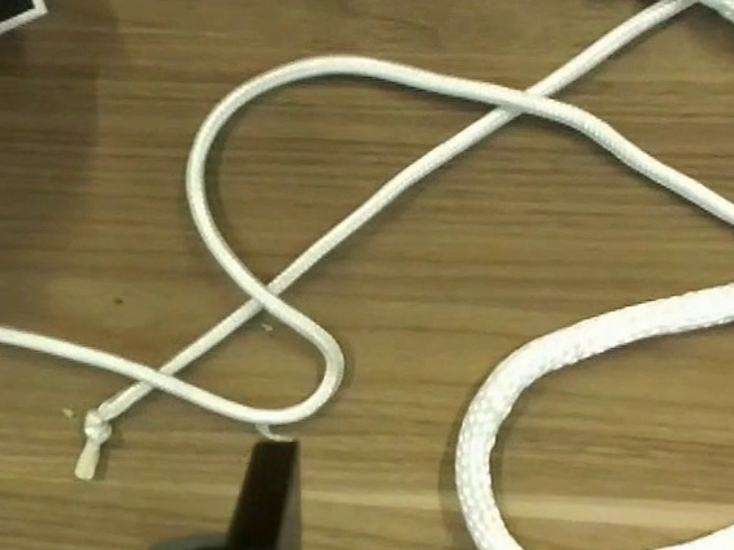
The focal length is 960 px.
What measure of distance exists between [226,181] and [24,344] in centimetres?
10.1

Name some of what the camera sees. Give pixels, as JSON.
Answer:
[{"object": "thin rope", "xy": [527, 104]}, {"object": "thick rope", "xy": [648, 319]}]

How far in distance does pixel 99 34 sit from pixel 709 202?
229mm

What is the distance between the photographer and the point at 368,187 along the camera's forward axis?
35.9cm

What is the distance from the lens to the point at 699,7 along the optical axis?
0.339m

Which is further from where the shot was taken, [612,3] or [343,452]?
[343,452]

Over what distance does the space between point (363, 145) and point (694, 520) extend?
0.670ft

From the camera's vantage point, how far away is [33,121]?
35.9 centimetres

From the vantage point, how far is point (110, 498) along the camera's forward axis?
0.393 m

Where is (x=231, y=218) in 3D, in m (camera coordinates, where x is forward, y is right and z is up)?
(0.365, -0.051, 0.021)

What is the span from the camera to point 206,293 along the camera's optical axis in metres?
0.372

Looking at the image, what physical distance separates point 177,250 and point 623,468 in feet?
0.648

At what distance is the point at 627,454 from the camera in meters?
0.381

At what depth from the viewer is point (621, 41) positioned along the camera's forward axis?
339mm

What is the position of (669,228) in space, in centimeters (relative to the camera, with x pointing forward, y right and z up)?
(35.8, 11.3, 1.7)

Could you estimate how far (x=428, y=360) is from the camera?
0.374 meters

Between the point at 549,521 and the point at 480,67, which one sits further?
the point at 549,521

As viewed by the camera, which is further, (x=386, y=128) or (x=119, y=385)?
(x=119, y=385)
